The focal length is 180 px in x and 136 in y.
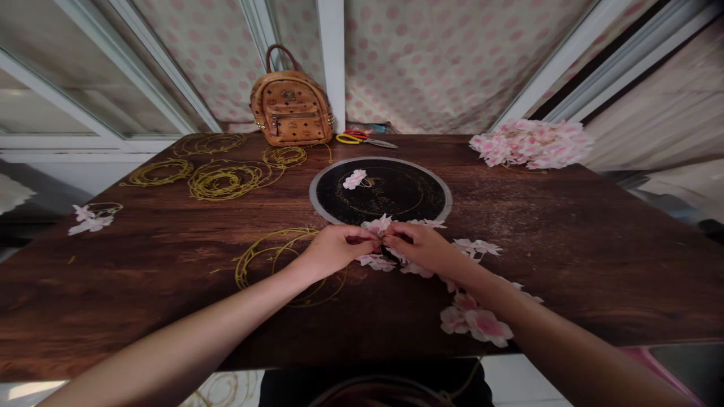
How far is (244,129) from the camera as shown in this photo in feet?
2.305

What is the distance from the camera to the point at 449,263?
0.665ft

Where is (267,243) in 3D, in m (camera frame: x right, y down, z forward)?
(-0.146, 0.095, 0.299)

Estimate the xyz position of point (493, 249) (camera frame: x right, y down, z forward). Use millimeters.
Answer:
(219, 100, 278)

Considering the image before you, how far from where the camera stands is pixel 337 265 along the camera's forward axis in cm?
21.3

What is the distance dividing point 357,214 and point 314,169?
8.05 inches

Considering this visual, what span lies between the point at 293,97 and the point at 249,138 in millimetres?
240

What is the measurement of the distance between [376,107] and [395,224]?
25.09 inches

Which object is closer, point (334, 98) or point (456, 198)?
point (456, 198)

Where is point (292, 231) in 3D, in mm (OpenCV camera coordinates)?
(-109, 72, 314)

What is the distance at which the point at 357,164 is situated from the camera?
46.9 cm

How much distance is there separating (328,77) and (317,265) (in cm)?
59.1

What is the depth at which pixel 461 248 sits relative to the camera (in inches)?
11.09

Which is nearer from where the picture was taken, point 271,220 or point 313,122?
point 271,220

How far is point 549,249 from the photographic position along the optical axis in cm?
30.7

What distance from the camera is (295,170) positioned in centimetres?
44.2

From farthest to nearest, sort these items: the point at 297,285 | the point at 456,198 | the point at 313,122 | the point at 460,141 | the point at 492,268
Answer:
the point at 460,141
the point at 313,122
the point at 456,198
the point at 492,268
the point at 297,285

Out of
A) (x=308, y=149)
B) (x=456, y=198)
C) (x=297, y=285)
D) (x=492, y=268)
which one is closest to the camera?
(x=297, y=285)

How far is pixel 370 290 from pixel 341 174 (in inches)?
12.61

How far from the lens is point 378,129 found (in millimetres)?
692

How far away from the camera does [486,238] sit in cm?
31.7

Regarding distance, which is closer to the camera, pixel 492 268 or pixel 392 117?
pixel 492 268

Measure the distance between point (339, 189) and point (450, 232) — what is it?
25.0 centimetres
